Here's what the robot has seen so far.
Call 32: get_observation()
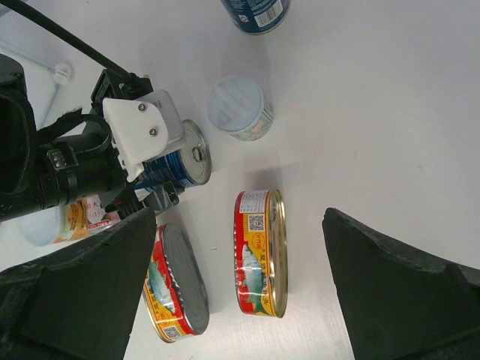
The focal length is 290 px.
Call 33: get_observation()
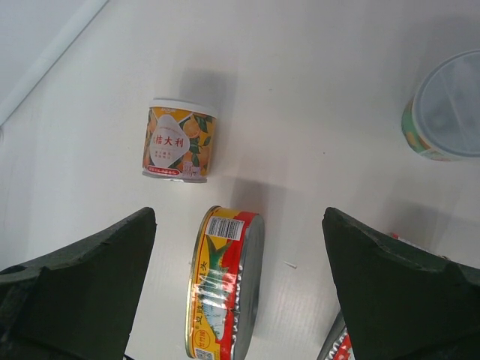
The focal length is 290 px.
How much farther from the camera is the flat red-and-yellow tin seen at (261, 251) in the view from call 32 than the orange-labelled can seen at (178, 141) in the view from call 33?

1.8 inches

